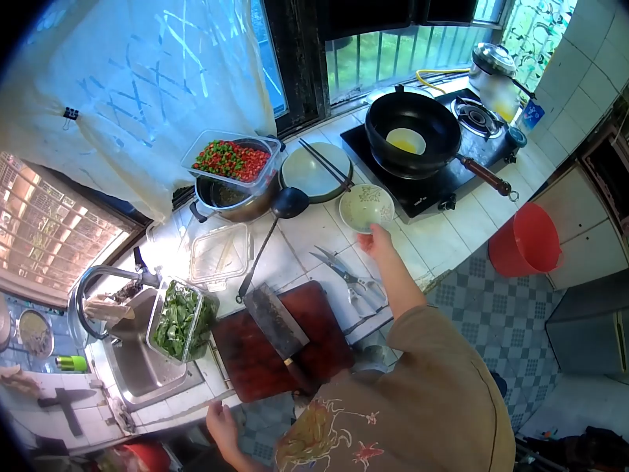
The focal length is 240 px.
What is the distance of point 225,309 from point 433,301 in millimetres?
1115

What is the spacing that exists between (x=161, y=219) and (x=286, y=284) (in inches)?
16.68

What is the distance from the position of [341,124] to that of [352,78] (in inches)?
8.95

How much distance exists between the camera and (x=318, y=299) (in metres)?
0.611

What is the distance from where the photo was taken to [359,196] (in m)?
0.665

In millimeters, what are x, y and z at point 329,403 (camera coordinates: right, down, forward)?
(18, 279, 334)

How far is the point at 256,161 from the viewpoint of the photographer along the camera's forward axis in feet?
2.030

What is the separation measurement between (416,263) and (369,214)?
18.8 cm

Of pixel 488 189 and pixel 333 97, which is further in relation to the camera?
pixel 333 97

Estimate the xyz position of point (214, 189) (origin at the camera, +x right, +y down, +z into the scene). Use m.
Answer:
(-0.330, -0.154, 0.742)

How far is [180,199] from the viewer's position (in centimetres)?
75.3

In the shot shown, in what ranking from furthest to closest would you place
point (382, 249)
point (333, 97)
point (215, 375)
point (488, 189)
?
point (333, 97) → point (488, 189) → point (215, 375) → point (382, 249)

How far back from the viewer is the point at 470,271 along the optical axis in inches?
48.89

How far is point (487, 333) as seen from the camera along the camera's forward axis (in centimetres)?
109.5

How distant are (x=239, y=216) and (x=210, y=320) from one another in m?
0.311

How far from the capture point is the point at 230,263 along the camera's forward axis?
0.691 metres

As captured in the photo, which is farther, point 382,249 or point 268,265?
point 268,265

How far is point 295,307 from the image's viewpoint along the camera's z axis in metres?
0.606

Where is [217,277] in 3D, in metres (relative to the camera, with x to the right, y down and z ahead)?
(-0.264, 0.109, 0.613)

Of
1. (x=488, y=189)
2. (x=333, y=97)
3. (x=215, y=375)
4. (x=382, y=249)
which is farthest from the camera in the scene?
(x=333, y=97)

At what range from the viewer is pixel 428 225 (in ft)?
2.108

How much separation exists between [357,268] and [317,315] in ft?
0.537
